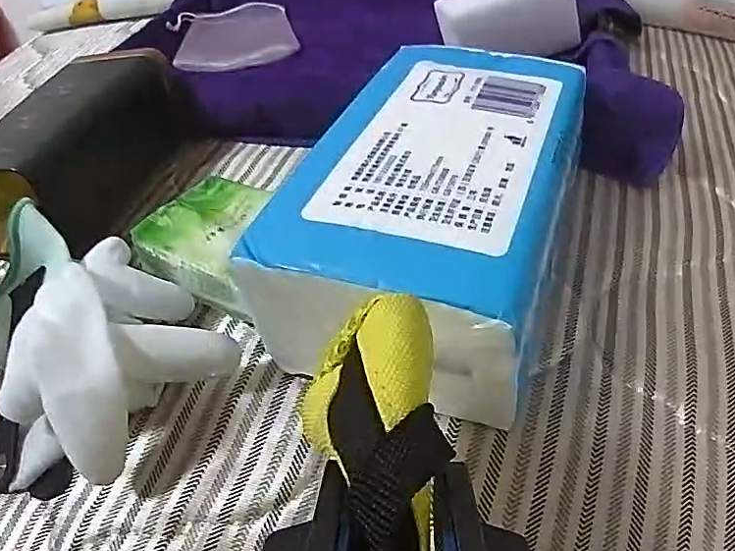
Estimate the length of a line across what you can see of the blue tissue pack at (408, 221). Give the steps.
Actual size ≈ 9.0 cm
Edges: (274, 195), (552, 249)
Apparent size = √((552 - 274)² + (249 - 195)²) = 283 px
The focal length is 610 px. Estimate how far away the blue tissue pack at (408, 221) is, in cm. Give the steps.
Depth = focal length × actual size / apparent size = 610 × 9.0 / 283 = 19.4 cm
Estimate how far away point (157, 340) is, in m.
0.192
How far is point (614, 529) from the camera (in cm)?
17.2
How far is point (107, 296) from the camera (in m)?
0.205
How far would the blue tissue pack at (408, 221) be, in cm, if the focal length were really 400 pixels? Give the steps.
Depth = focal length × actual size / apparent size = 400 × 9.0 / 283 = 12.7 cm
